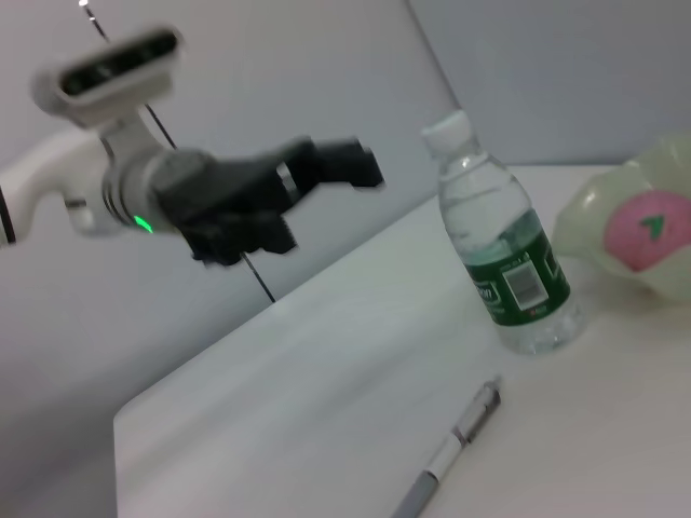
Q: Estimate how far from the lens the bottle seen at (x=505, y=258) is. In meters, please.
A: 0.431 m
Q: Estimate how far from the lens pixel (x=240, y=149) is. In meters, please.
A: 0.824 m
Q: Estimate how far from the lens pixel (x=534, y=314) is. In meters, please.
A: 0.445 m
